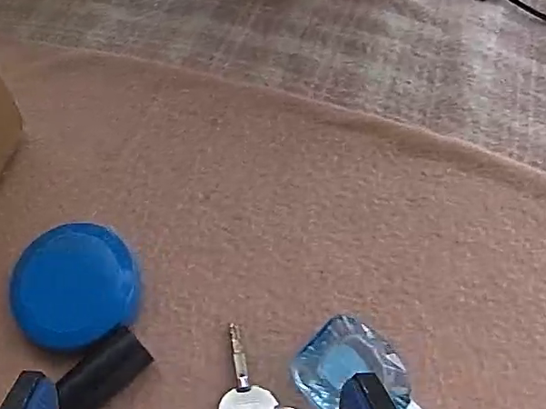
**As a shutter curtain closes across the frame starting from the left, which is hidden last, the blue disc or the silver key @ x=241, y=407? Return JSON.**
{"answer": "the silver key"}

**Would you be wrong to say the blue disc is in neither the centre nor the right of the picture? Return JSON.**
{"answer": "no"}

